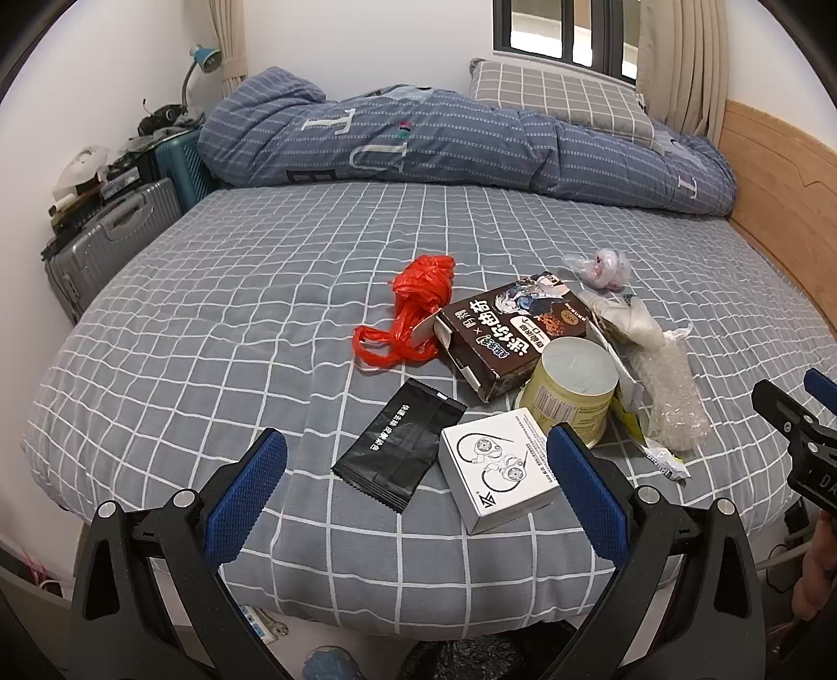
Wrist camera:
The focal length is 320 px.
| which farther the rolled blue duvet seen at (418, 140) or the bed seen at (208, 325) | the rolled blue duvet |
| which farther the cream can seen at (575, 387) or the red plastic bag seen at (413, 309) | the red plastic bag |
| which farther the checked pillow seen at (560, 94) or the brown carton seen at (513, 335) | the checked pillow |
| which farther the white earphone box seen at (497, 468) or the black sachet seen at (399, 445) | the black sachet |
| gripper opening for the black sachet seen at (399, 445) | 6 cm |
